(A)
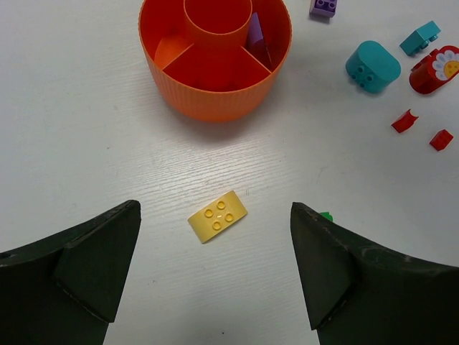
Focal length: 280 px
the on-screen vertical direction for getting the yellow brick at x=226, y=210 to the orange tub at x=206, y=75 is up
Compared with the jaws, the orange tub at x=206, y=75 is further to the left in the image.
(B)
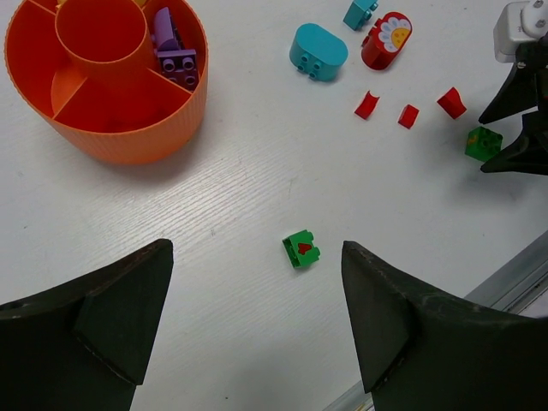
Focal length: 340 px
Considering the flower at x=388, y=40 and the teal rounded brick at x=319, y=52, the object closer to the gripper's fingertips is the teal rounded brick.
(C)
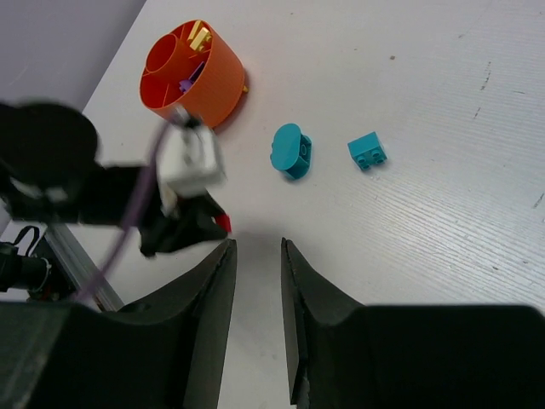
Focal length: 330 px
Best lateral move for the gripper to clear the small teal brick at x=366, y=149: left.
